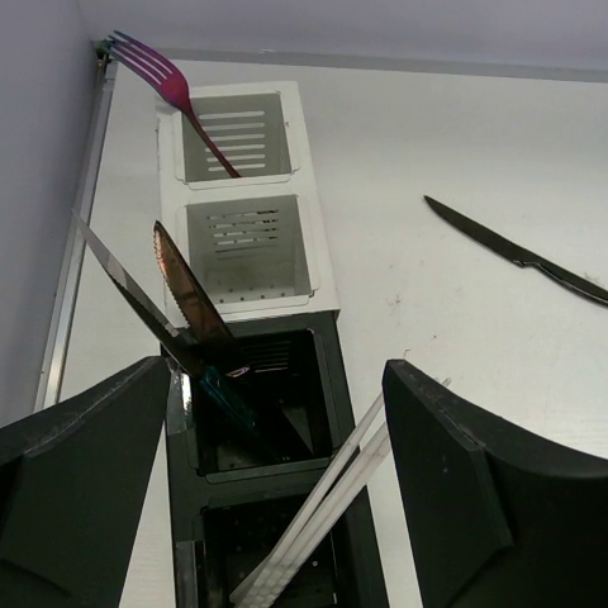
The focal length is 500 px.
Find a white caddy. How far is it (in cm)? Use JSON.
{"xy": [318, 233], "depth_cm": 32.5}
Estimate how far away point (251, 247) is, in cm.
39.2
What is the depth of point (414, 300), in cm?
45.3
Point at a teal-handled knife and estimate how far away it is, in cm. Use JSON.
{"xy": [221, 395], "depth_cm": 29.6}
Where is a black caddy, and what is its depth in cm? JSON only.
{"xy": [341, 403], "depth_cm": 28.4}
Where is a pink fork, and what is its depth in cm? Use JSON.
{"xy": [166, 86], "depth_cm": 34.1}
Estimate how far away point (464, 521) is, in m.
0.082
